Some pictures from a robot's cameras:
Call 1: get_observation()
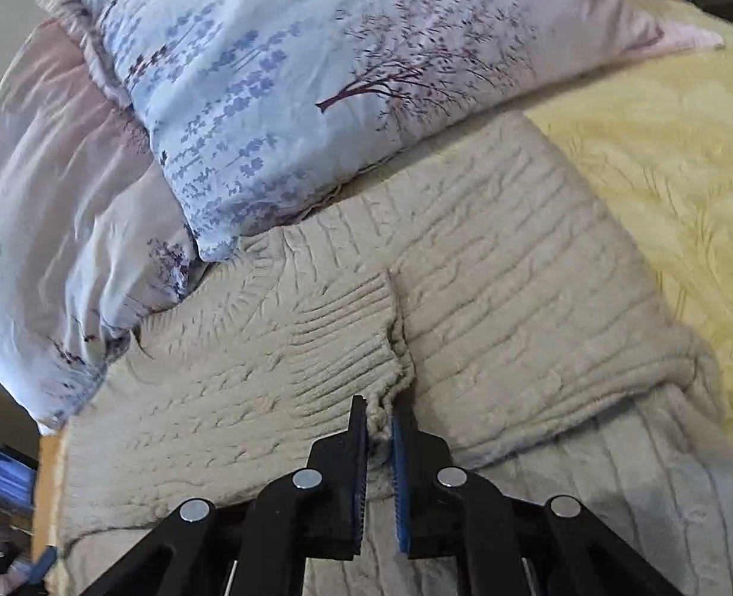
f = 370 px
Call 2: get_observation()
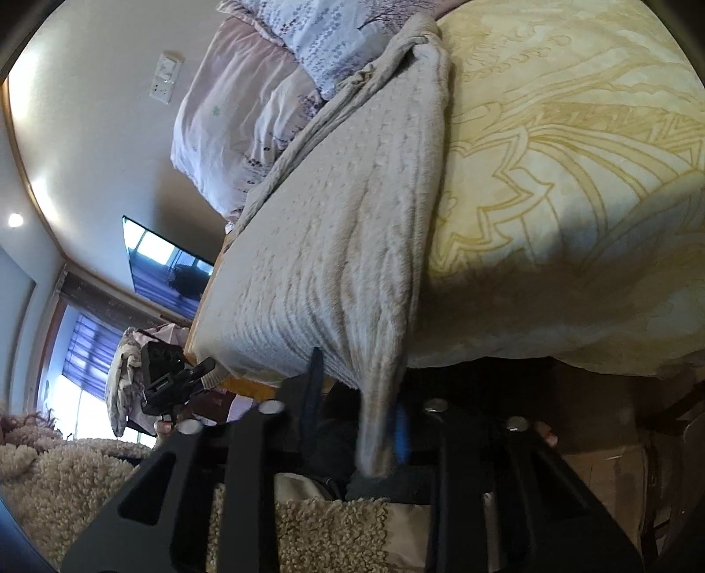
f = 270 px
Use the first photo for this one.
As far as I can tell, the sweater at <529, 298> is 4.4 inches from the camera.
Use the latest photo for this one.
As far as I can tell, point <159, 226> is 37.9 inches from the camera.
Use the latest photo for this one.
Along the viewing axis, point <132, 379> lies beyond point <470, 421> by 20.3 inches.
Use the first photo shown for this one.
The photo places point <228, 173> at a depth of 8.8 inches.
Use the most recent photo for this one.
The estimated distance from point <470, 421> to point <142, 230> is 51.8 inches.
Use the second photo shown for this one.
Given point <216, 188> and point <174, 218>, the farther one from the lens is point <174, 218>.
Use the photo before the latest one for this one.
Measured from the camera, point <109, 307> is 11.4 inches away.
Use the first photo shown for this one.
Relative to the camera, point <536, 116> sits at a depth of 7.3 inches.
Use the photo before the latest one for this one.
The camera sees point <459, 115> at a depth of 8.1 inches.
